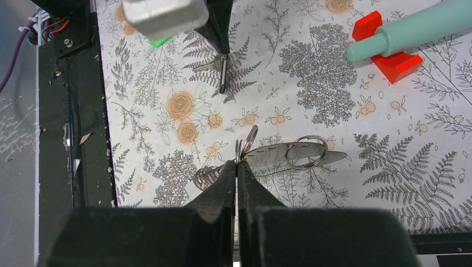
How far away is the cloth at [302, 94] from the hand's fingertips in inches? Just the number.
6.5
